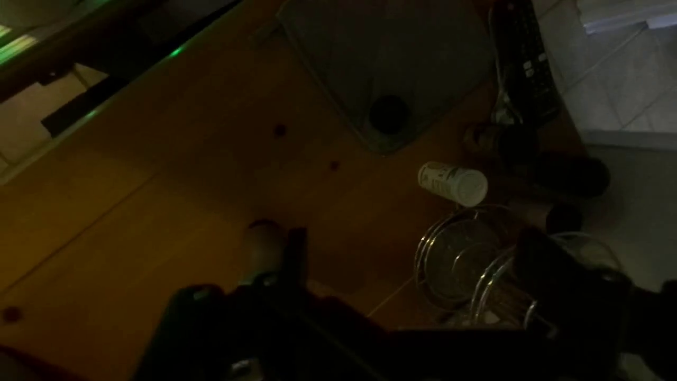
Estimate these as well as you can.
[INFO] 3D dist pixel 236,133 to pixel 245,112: 0.025 m.
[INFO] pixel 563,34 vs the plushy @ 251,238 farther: Not in frame.
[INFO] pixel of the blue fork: Not found.
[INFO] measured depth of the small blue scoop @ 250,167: Small blue scoop not found.
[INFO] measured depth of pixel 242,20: 0.408 m.
